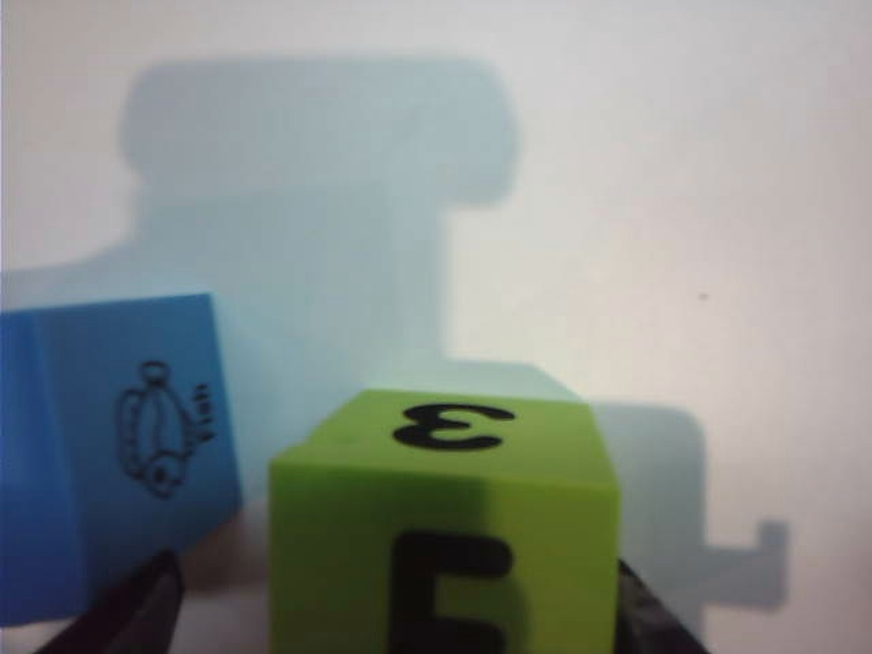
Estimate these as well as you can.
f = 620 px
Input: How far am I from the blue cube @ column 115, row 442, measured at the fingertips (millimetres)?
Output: approximately 50 mm
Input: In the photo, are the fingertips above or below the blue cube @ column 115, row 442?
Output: below
